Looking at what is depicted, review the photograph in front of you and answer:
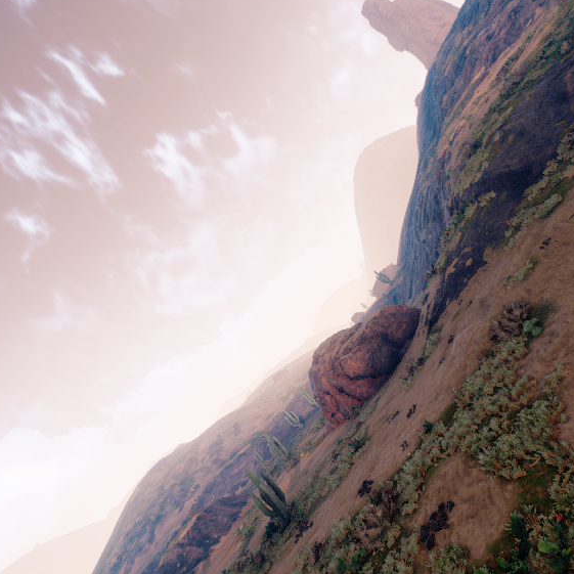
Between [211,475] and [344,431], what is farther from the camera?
[211,475]

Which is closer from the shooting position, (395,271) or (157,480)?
(395,271)

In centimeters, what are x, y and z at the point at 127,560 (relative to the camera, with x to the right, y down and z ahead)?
(-2759, 4757, 5925)

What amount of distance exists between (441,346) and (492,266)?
4.22 metres

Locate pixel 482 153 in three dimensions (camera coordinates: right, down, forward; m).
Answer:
(11.51, -7.80, 18.59)

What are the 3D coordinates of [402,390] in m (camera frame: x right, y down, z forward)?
(5.47, 4.83, 15.25)

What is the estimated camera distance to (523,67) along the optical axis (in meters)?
20.6

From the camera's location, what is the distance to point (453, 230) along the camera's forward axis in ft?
60.3

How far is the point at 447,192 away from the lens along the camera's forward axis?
25406 mm

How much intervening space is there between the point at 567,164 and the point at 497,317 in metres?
8.13

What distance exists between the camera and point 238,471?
58915 millimetres

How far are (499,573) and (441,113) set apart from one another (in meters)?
52.6

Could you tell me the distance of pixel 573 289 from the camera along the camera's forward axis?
26.2 feet

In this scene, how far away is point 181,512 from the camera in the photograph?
192 ft

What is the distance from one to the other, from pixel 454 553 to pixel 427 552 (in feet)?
3.15

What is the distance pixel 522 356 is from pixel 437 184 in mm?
28226

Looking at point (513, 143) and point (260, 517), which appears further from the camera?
point (260, 517)

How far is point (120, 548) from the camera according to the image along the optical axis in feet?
210

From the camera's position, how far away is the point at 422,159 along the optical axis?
58456 mm

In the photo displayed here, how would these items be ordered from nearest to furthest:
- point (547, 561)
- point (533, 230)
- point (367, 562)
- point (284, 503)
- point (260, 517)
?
point (547, 561) < point (367, 562) < point (533, 230) < point (284, 503) < point (260, 517)

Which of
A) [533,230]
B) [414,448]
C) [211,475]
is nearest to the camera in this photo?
[414,448]

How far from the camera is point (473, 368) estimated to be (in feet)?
32.9

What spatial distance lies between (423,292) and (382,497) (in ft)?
123
